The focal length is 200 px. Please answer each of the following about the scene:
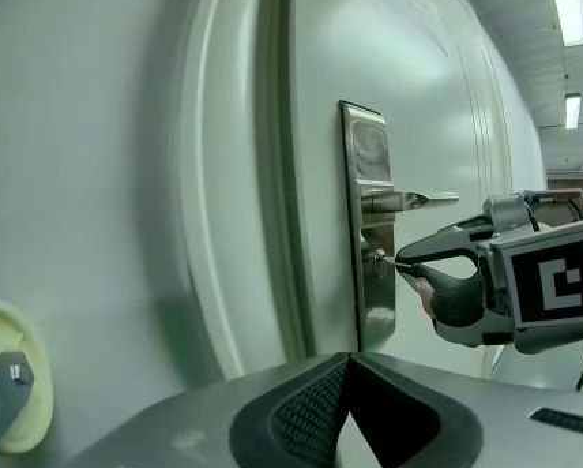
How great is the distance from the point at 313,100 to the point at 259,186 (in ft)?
0.361

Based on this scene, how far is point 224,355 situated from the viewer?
191 millimetres

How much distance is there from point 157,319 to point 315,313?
160 mm

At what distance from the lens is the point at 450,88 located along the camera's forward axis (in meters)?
0.342

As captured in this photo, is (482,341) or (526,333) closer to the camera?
(526,333)

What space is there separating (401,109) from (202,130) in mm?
273

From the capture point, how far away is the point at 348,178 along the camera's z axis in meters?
0.221

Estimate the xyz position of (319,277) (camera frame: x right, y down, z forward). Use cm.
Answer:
(2.9, 4.6, 21.2)

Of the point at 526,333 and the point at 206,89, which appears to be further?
the point at 206,89

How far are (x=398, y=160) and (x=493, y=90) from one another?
0.887 m

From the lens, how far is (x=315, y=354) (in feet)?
0.716

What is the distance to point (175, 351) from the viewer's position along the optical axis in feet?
0.609

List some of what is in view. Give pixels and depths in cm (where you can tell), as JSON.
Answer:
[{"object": "lock", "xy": [375, 264], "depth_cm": 23.4}, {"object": "door", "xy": [448, 70]}, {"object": "handle", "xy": [413, 198], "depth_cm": 18.8}]

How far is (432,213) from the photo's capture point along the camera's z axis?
0.301 m

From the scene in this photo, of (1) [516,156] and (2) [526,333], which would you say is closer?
(2) [526,333]

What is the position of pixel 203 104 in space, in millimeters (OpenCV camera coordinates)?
(-86, -120, 179)

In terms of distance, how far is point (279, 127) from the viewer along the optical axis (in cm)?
20.3

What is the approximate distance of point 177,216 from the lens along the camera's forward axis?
18.1cm
